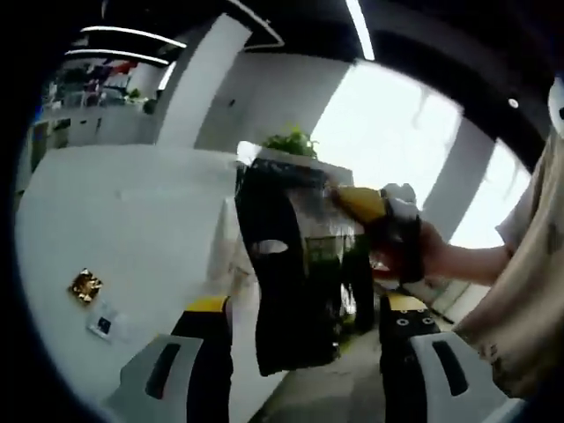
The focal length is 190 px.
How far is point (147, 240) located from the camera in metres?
0.295

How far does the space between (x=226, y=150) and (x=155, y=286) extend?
9.950 ft

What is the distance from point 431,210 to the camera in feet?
6.350

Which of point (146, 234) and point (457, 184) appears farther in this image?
point (457, 184)

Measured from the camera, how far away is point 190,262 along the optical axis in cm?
32.0

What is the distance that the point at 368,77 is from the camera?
1921 mm

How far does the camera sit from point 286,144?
100.2 centimetres

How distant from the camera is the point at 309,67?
84.64 inches

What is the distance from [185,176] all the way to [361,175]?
2.077 metres

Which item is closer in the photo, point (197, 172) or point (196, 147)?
point (197, 172)

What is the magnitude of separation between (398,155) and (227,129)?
2.627 m

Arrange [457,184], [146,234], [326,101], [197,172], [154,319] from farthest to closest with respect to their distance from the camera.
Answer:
[326,101]
[457,184]
[197,172]
[146,234]
[154,319]

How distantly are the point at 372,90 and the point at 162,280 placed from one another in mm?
2772

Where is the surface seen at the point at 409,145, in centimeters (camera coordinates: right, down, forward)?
(138.3, -89.4, 193.8)

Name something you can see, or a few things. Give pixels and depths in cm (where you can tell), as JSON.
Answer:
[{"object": "potted plant", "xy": [289, 142], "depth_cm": 100.1}, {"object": "black pouch", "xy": [291, 272]}, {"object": "little card", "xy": [104, 323]}, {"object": "table", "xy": [132, 203]}]

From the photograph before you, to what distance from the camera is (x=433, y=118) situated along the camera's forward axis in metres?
1.711

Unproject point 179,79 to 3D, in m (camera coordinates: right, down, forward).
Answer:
(-1.566, -1.789, 1.551)

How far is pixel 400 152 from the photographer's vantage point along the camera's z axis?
78.85 inches
